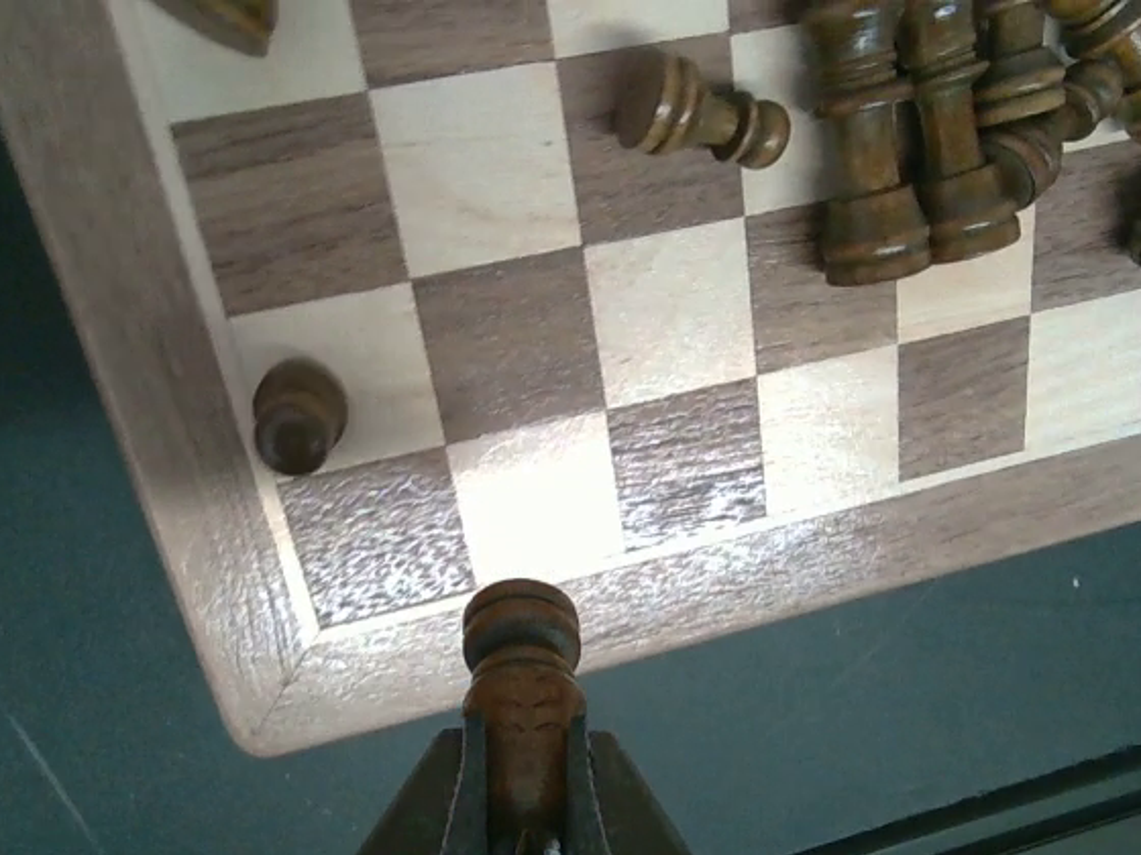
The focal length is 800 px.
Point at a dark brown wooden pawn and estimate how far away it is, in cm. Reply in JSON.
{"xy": [669, 112], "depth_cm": 12.1}
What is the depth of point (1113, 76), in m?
0.138
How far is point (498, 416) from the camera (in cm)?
14.6
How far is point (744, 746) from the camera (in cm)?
21.3
